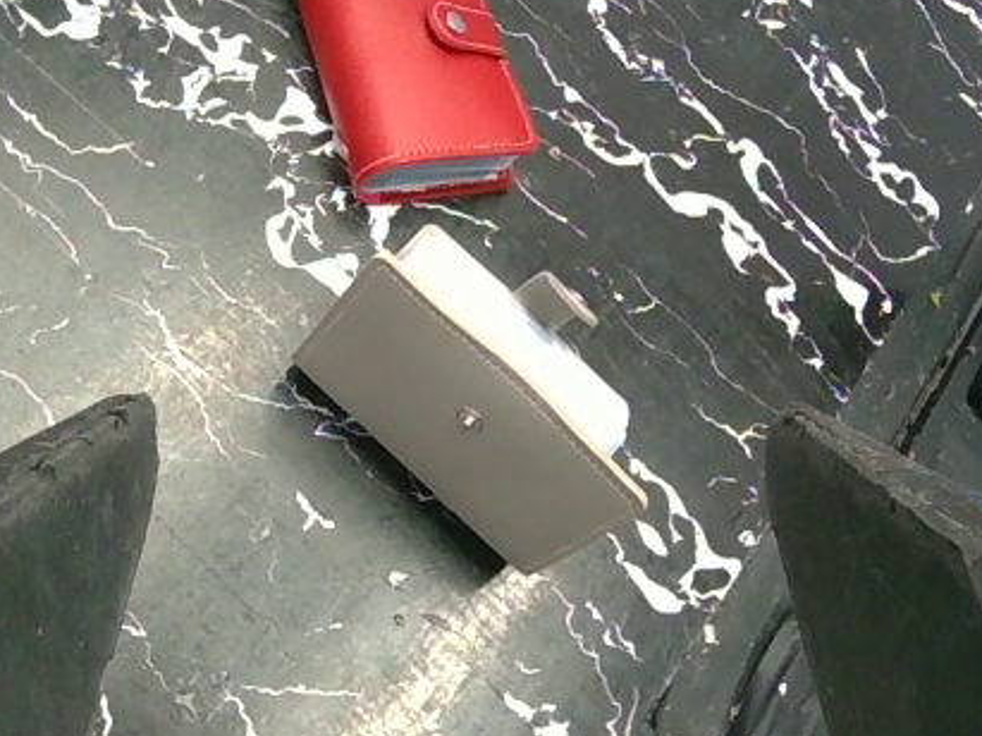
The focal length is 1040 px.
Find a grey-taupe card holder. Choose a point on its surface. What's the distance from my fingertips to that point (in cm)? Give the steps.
Where the fingertips would meet: pixel (457, 422), depth ≈ 14.9 cm
Grey-taupe card holder: pixel (412, 373), depth ≈ 31.0 cm
Ahead = object depth − fingertip depth = 31.0 − 14.9 = 16.1 cm
Right of the fingertips ≈ -1.6 cm
Down from the fingertips ≈ 0.5 cm
Total distance = √(ahead² + right² + down²) = √(16.1² + (-1.6)² + 0.5²) = 16.2 cm
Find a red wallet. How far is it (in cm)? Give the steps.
Pixel: (431, 115)
Edge pixels: (321, 85), (499, 30)
Apparent span = √((499 − 321)² + (85 − 30)²) = 186 px
Actual span ≈ 7.2 cm
Distance = focal length × actual span / apparent span = 1040 × 7.2 / 186 = 40.3 cm
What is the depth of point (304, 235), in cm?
37.3
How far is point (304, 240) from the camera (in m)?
0.372
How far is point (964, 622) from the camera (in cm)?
9.0
